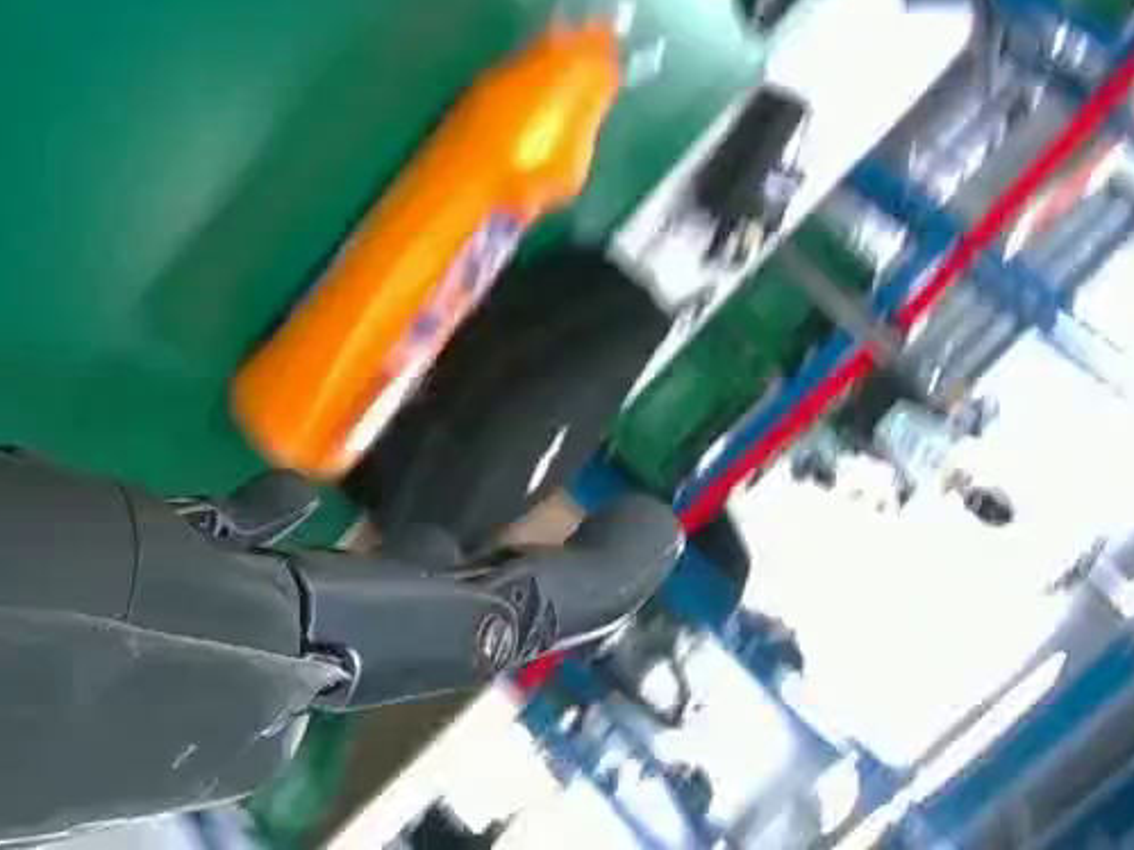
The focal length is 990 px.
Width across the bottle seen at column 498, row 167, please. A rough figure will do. 3 inches
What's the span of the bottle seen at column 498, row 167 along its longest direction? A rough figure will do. 11 inches
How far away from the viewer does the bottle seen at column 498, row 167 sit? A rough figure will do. 19 inches
